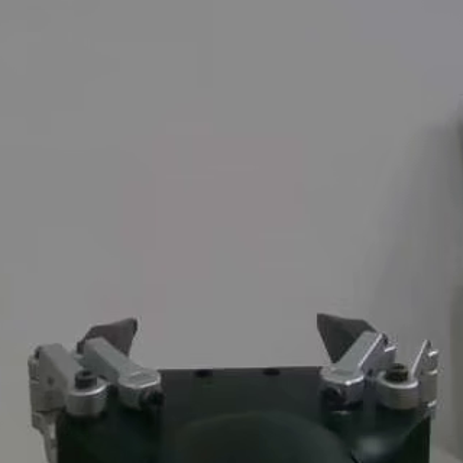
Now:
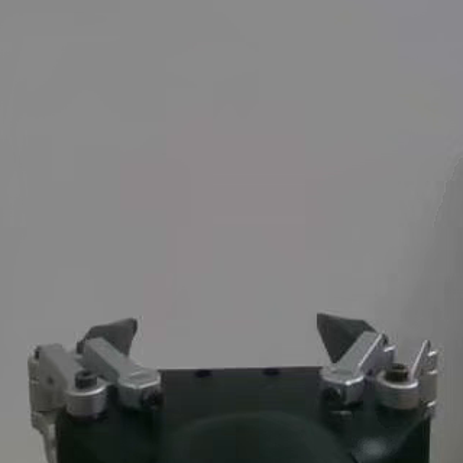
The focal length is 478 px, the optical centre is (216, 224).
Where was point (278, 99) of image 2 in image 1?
[244, 77]
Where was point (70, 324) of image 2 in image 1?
[41, 310]
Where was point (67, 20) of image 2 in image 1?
[30, 4]
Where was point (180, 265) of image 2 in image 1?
[152, 245]
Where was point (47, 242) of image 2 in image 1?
[15, 226]
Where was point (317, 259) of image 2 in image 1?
[290, 234]
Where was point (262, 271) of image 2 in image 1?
[236, 248]
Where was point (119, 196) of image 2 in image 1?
[88, 177]
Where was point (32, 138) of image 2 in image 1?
out of view
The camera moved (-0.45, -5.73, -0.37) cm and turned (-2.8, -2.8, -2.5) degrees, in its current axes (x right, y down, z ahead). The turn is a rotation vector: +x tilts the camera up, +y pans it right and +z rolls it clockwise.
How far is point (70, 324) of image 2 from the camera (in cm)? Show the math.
Same point in image 1: (41, 310)
Lens distortion: small
Without the rotation = (41, 310) rotated by (2.8, 2.8, 2.5) degrees = (65, 278)
Parallax in y = 278 - 324 = -46 px
Pixels from centre = 278 - 224 = 54 px
Depth = (focal length * move down - pixels from centre * move ahead) / parallax = (478 * (-5.73) - 54 * (-0.37)) / (-46) = (-2738.94 - (-19.98)) / (-46) = -2718.96 / (-46) = 59.1 cm
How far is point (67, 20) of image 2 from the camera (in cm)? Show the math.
Same point in image 1: (30, 4)
Lens distortion: small
Without the rotation = (30, 4) rotated by (2.8, 2.8, 2.5) degrees = (63, -28)
Parallax in y = -28 - 20 = -48 px
Pixels from centre = -28 - 224 = -252 px
Depth = (focal length * move down - pixels from centre * move ahead) / parallax = (478 * (-5.73) - (-252) * (-0.37)) / (-48) = (-2738.94 - 93.24) / (-48) = -2832.18 / (-48) = 59.0 cm
